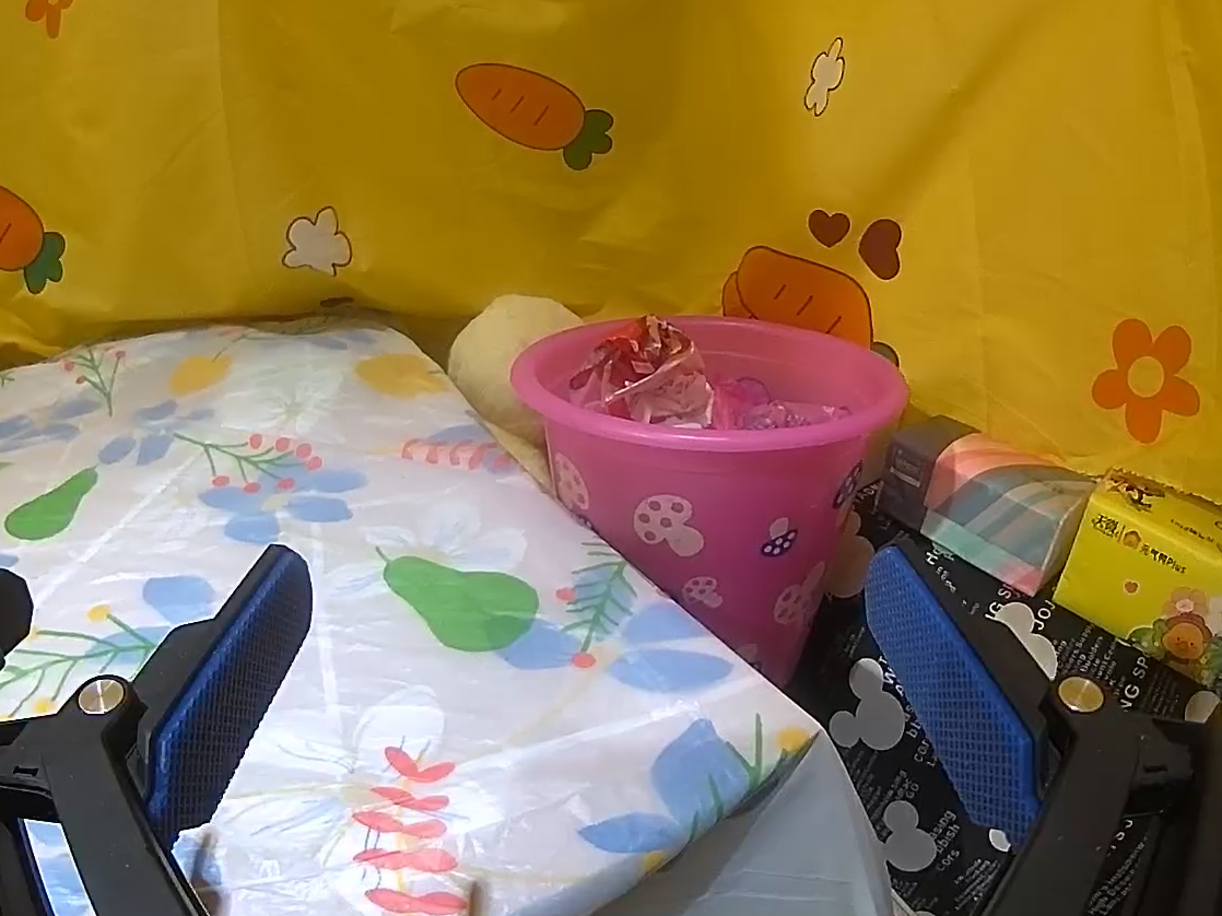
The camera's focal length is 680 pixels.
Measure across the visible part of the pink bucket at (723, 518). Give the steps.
Actual span ≈ 20.0 cm
Edges: (515, 387), (840, 524)
Span in the image = √((840 − 515)² + (524 − 387)²) = 353 px
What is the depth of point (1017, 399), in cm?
43.6
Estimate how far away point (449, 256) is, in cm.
64.7
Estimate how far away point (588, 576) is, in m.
0.329
